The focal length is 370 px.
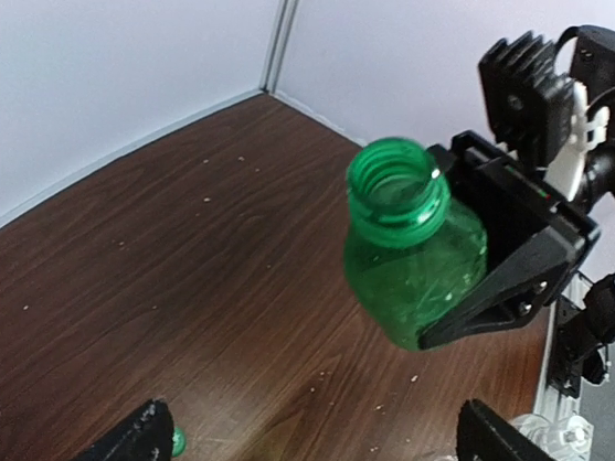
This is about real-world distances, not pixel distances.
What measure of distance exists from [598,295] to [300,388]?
17.09 inches

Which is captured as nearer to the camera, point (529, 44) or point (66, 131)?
point (529, 44)

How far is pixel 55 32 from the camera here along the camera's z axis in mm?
335

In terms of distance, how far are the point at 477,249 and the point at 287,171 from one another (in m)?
0.480

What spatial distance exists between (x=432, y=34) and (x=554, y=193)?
53.2 centimetres

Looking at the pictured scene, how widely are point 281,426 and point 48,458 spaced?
23.1 cm

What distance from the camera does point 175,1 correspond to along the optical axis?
462 millimetres

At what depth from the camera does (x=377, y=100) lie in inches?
27.47

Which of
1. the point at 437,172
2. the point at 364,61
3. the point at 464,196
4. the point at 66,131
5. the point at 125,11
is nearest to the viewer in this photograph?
the point at 437,172

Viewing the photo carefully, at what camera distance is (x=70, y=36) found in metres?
0.355

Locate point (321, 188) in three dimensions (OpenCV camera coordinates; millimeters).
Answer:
(23, -67, 587)

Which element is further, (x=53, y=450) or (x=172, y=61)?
(x=172, y=61)

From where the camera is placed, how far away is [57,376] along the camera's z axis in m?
0.294

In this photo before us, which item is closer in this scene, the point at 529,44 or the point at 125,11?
the point at 529,44

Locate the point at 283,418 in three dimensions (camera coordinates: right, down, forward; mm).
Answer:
(-24, 186, 335)

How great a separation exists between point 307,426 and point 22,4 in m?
0.548

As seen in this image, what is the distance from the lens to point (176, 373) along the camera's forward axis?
337 mm

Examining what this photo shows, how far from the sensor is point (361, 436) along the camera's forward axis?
0.340 meters

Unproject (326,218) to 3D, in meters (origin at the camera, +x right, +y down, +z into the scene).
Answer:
(0.027, -0.017, 0.543)

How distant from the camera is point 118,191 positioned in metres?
0.474

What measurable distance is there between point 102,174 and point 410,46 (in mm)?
562

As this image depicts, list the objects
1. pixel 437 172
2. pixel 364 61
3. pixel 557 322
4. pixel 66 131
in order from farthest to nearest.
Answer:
pixel 364 61
pixel 557 322
pixel 66 131
pixel 437 172

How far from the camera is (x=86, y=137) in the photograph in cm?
46.8
